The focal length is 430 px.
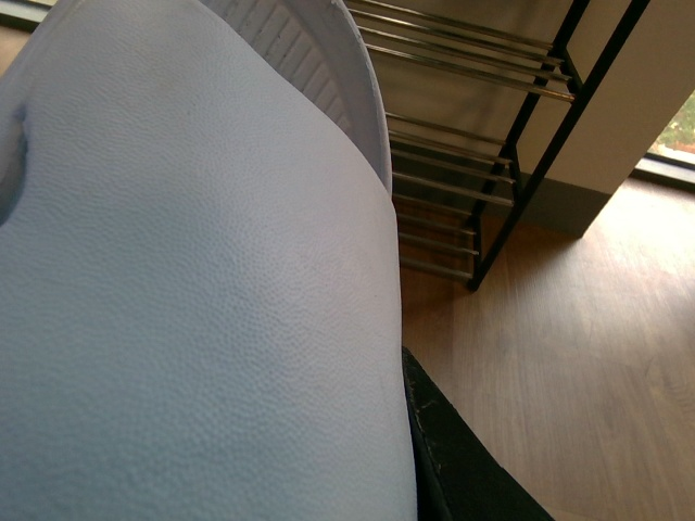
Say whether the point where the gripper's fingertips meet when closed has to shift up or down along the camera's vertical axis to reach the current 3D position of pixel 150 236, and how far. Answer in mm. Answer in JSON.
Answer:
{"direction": "up", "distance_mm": 26}

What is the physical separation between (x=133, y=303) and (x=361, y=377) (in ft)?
0.11

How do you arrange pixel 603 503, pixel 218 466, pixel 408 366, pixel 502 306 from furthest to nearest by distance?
pixel 502 306 > pixel 603 503 > pixel 408 366 > pixel 218 466

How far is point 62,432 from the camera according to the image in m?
0.06

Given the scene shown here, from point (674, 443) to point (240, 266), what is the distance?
792mm

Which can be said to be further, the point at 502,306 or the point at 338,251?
the point at 502,306

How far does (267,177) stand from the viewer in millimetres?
66

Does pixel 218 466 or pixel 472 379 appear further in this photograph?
pixel 472 379

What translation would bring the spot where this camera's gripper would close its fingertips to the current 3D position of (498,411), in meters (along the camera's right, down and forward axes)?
(0.207, 0.186, 0.513)

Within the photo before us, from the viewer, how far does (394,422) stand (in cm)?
7.0

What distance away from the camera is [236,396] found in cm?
5.7

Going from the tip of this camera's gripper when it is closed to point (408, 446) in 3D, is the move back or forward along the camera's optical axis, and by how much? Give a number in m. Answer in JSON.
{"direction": "back", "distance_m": 0.034}

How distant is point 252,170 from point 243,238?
0.01 metres

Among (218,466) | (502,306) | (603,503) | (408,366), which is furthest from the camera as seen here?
(502,306)

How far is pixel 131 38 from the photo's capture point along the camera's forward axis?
0.07 m

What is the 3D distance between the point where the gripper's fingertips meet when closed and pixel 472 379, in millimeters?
591

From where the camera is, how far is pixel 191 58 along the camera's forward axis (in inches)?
2.73

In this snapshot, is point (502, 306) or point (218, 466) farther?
point (502, 306)

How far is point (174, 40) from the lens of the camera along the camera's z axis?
7.0 centimetres

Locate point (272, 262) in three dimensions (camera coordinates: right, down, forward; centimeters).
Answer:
(-1.1, -0.1, 6.1)

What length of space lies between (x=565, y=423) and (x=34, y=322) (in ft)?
2.29

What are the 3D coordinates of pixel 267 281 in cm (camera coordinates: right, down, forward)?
(-1.1, 0.2, 6.0)

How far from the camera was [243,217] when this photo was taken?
0.06 m

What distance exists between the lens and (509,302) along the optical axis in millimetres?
754

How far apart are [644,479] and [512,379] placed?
0.678 feet

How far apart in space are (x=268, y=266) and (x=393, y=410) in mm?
31

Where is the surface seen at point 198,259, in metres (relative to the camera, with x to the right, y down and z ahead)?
(-0.020, -0.001, 0.058)
